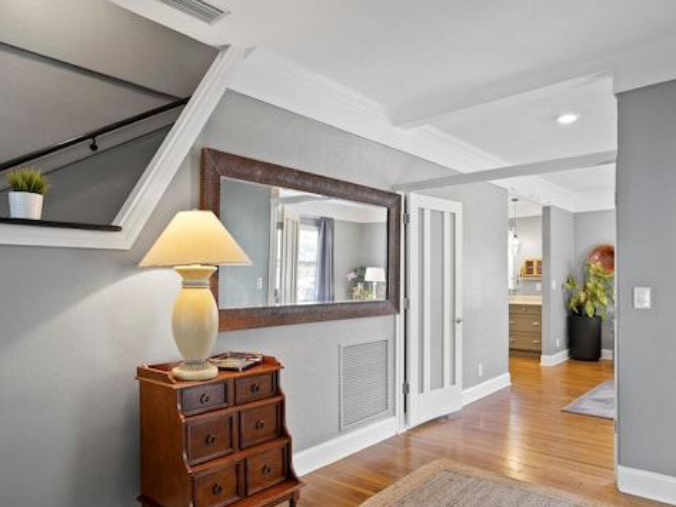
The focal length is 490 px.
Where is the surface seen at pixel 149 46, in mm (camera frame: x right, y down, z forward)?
(-1260, -1381, 3328)

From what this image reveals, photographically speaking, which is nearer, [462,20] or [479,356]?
[462,20]

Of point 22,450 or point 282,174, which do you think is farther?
point 282,174

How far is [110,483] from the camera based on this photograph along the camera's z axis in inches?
91.1

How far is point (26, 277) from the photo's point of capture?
2097mm

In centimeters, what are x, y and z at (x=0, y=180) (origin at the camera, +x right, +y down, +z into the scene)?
(-179, -38, 261)

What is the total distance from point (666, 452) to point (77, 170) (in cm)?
382

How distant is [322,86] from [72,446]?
2.55 metres

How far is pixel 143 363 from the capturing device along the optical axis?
246cm

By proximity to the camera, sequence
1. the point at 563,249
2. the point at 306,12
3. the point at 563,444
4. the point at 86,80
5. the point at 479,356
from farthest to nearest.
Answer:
1. the point at 563,249
2. the point at 479,356
3. the point at 563,444
4. the point at 86,80
5. the point at 306,12

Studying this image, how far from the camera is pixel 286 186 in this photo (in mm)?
3179

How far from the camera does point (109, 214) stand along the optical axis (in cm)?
301

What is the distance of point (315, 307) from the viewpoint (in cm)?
335

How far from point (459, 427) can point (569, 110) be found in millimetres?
2794

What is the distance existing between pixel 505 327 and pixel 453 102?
3268mm

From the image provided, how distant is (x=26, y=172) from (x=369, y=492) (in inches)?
98.7

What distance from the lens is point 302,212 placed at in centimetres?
332

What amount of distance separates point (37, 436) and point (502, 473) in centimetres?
273

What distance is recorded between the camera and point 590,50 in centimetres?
293

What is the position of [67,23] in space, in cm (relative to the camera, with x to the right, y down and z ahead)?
(-163, -138, 300)

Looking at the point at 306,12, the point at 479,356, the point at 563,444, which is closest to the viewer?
the point at 306,12

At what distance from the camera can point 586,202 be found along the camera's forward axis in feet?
26.3

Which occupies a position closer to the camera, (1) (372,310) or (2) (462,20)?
(2) (462,20)
